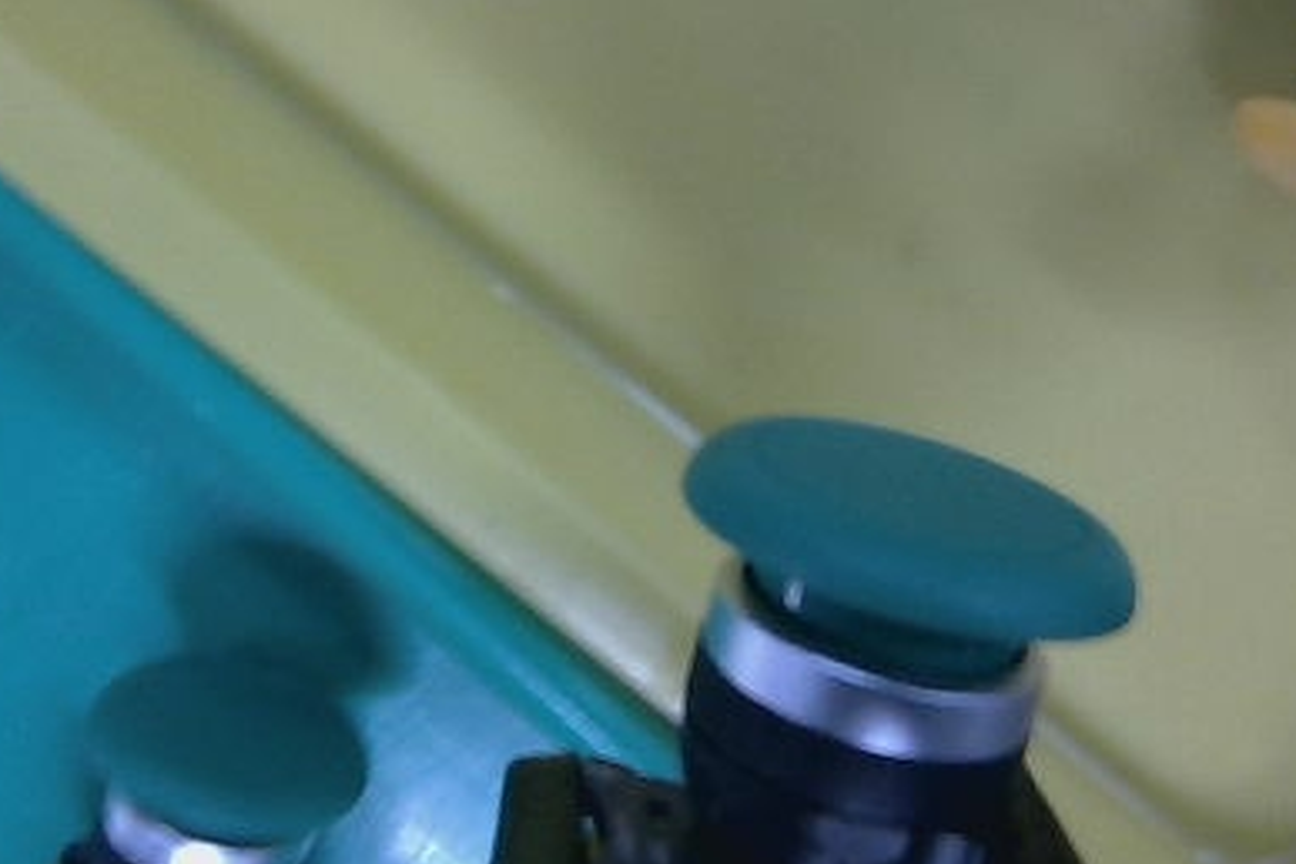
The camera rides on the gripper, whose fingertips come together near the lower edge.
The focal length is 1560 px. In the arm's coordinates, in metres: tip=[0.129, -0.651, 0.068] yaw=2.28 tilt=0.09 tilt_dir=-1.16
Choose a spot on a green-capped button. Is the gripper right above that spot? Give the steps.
Green-capped button: at (909, 554)
Spot straight below the gripper: (769, 853)
Offset right in the picture ≈ 0.013 m
Offset up in the picture ≈ 0.036 m
Picture right, in the arm's axes = (cos(yaw), sin(yaw)) = (cos(2.28), sin(2.28)) = (-0.651, 0.759)
Picture up, in the arm's axes = (-sin(yaw), cos(yaw)) = (-0.759, -0.651)
Move = offset right × picture right + offset up × picture up = 0.013 × (-0.651, 0.759) + 0.036 × (-0.759, -0.651) = (-0.036, -0.014) m
New position = tip + move = (0.129, -0.651) + (-0.036, -0.014) = (0.093, -0.665) m
Length of the move = √((-0.036)² + (-0.014)²) = 0.039 m
Lined up (within 0.02 m)? 0.039 ≥ 0.02, so no
